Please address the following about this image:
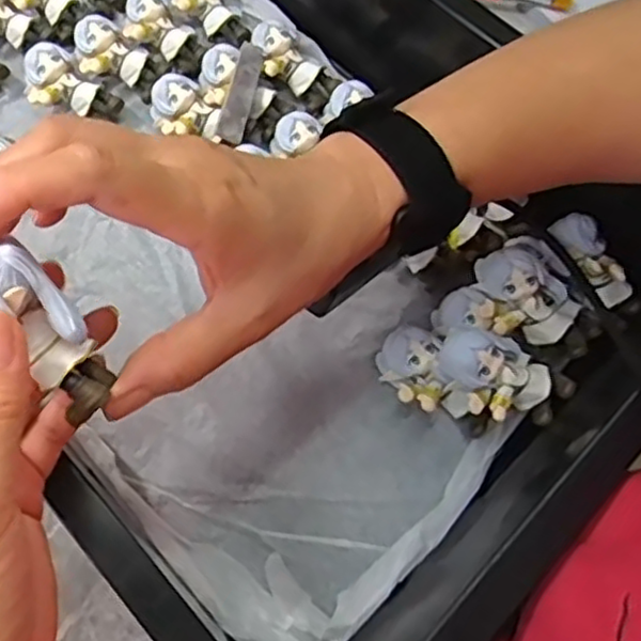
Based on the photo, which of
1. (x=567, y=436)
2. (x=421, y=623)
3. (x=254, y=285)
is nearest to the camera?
(x=254, y=285)

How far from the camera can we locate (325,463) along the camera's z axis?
36.4cm

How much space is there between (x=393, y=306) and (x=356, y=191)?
144 millimetres

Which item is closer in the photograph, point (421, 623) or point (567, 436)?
point (421, 623)

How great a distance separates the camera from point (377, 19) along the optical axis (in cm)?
42.3

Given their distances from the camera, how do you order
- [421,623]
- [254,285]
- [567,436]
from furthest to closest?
[567,436], [421,623], [254,285]

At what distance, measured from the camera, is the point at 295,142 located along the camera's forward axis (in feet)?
1.29

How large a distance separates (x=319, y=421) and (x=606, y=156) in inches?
6.95

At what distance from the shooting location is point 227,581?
334 millimetres

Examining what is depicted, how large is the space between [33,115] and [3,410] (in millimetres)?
270

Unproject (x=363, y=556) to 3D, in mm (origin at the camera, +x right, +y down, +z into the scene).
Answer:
(18, 109, 352)

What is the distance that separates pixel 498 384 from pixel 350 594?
0.375ft

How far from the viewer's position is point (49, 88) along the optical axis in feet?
1.24

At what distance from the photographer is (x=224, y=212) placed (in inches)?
8.46

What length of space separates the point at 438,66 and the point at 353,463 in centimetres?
23.2

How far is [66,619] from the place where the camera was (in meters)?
0.33

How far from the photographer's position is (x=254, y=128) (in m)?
0.41

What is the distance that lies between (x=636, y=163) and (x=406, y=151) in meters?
0.11

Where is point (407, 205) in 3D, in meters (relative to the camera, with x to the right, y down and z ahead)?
(0.030, -0.042, 0.267)

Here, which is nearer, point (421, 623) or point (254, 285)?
point (254, 285)

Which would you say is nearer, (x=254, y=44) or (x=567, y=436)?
(x=567, y=436)

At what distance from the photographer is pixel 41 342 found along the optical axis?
21.5 cm

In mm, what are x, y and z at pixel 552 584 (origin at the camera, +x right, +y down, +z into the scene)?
(82, 95, 288)
